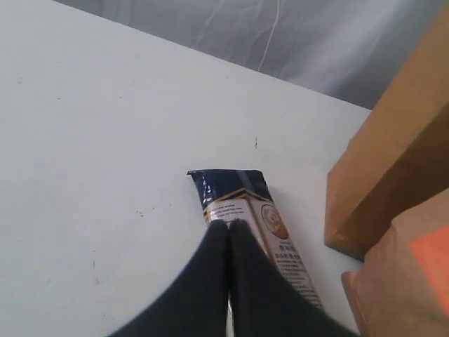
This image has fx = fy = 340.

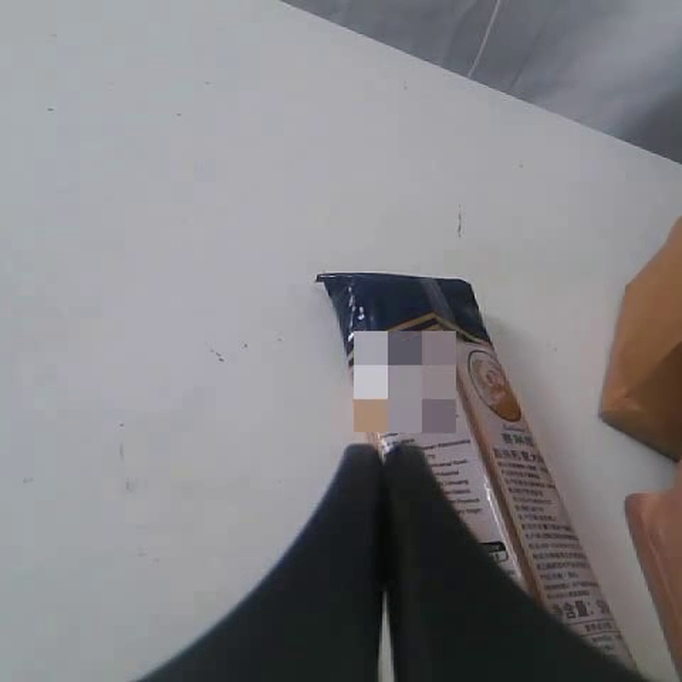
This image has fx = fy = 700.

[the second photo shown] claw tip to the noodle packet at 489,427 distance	8.8 inches
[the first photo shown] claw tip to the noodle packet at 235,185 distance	10.4 inches
